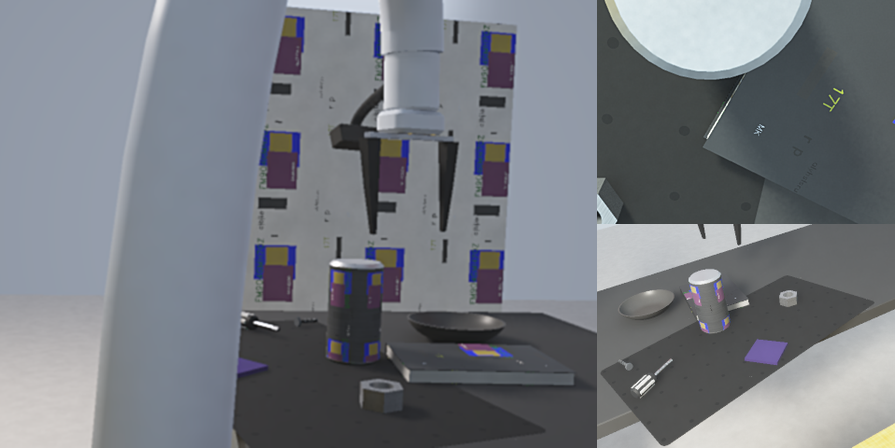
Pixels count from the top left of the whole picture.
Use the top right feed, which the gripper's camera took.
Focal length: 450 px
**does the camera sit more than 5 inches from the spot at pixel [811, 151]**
yes

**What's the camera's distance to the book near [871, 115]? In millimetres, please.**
The book near [871, 115] sits about 269 millimetres away.

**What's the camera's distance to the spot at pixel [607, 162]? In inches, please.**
Maybe 11.3 inches.

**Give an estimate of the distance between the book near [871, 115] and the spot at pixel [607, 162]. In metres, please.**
They're about 0.169 metres apart.

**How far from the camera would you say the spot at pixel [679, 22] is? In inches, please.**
Somewhere near 5.4 inches.

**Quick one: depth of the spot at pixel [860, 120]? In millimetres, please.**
It's 270 millimetres away.

